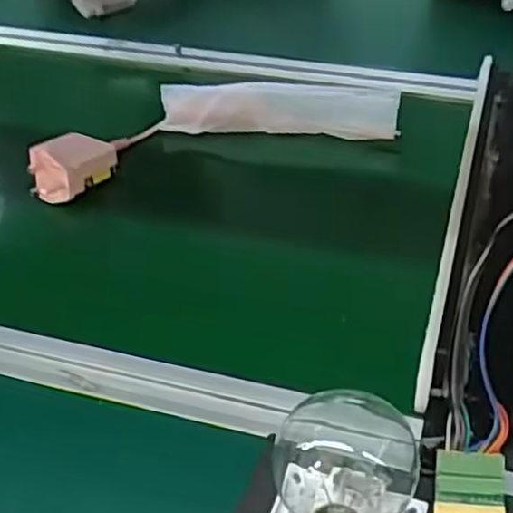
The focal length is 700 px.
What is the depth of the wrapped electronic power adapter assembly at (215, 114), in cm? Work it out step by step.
Opposite edges: (26, 169), (401, 94)
Actual size ≈ 38.2 cm
Size in the image = sqrt((401 - 26)^2 + (169 - 94)^2) = 382 px
Depth = focal length * actual size / size in the image = 700 * 38.2 / 382 = 70.0 cm
